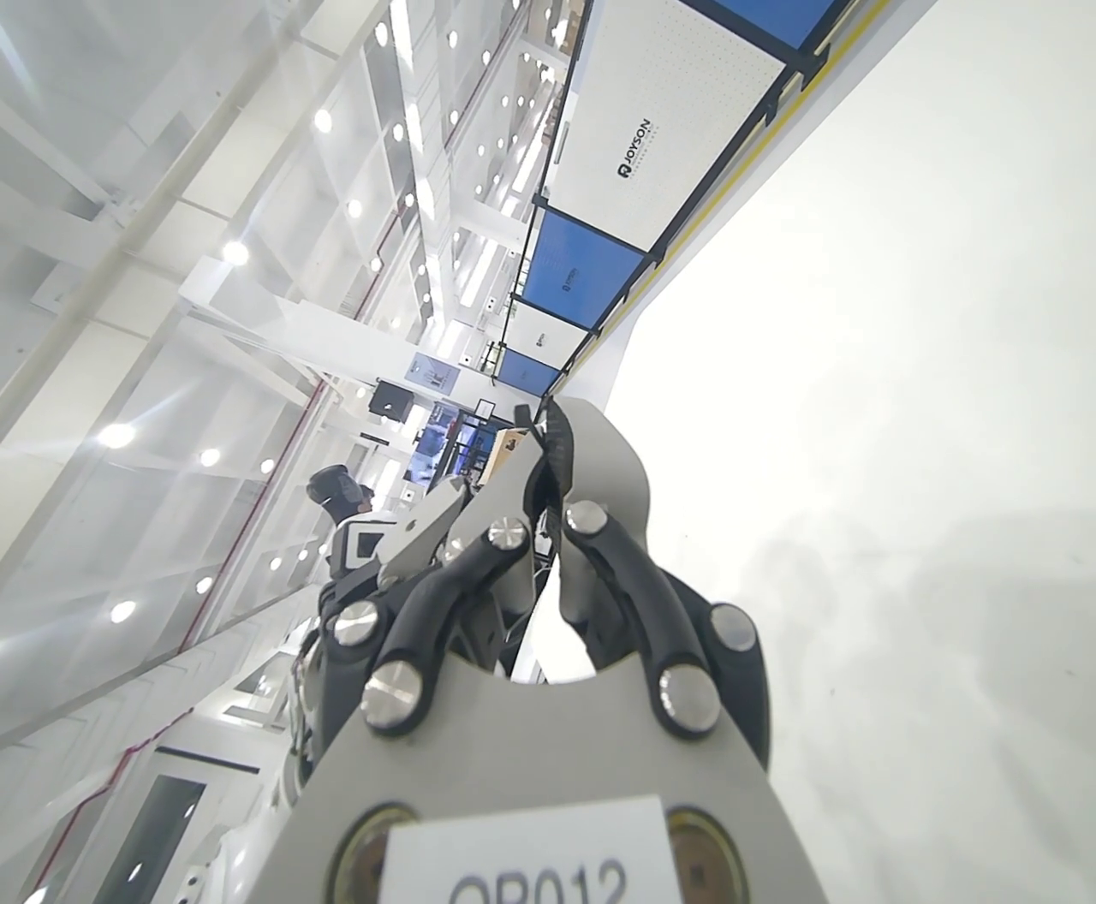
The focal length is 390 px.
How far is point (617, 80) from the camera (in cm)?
205.3
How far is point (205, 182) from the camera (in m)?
3.129
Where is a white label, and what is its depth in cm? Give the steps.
Pixel: (606, 852)
Edges: (387, 850), (670, 850)
Apparent size = 670 - 387 = 283 px
True size ~ 3.3 cm
Depth = focal length * true size / apparent size = 390 * 3.3 / 283 = 4.5 cm
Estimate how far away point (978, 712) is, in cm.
11.9
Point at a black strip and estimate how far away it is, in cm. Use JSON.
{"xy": [173, 752], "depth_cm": 424.1}
